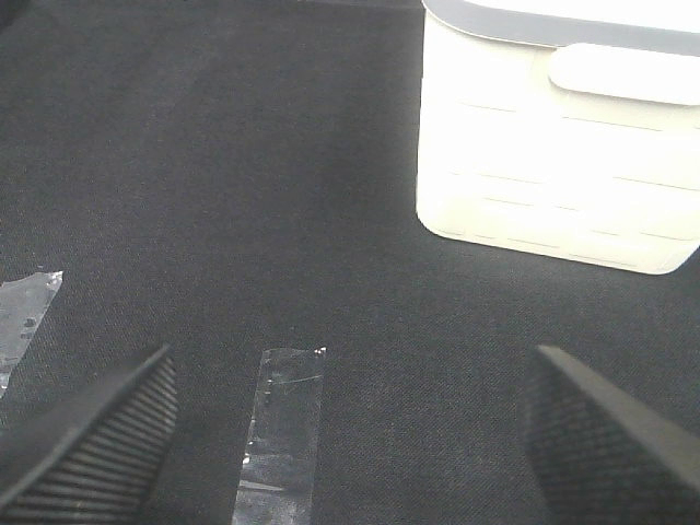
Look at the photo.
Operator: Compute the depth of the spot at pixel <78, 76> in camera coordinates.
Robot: About 58.8 cm.
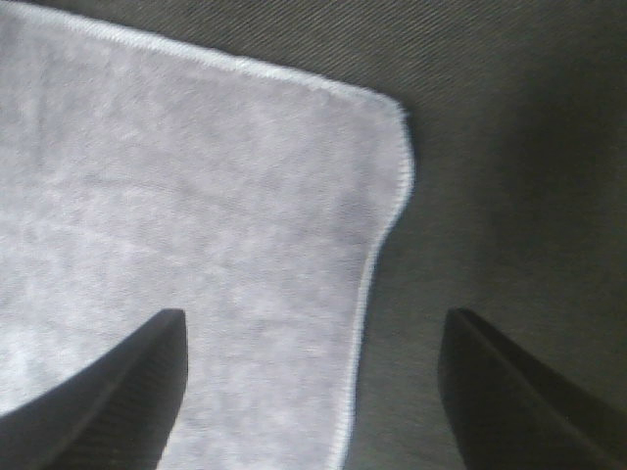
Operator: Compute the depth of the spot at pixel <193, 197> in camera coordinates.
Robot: About 24.5 cm.
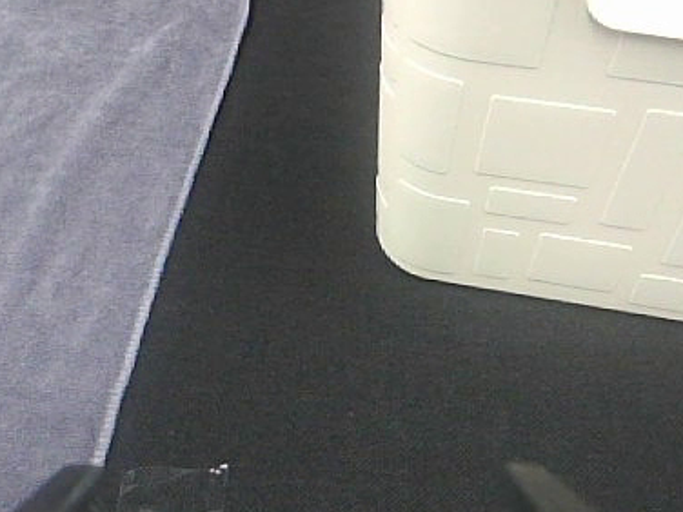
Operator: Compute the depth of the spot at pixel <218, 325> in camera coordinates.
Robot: About 43.1 cm.
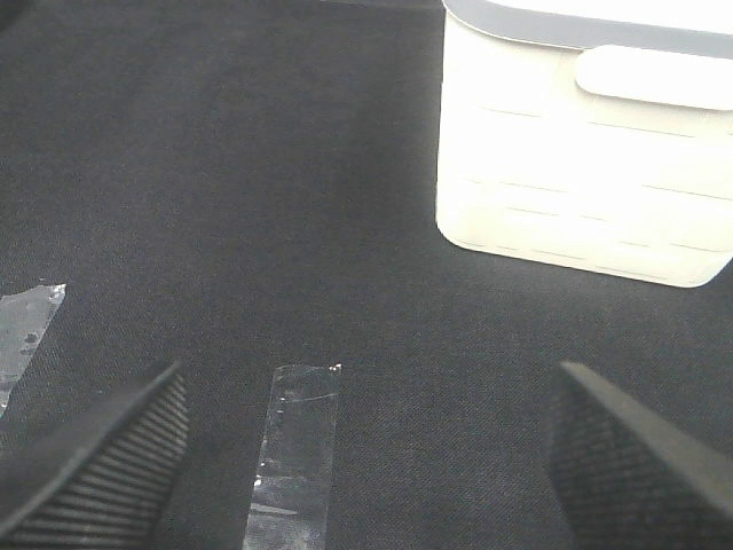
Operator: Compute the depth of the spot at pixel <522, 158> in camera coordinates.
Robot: About 36.6 cm.
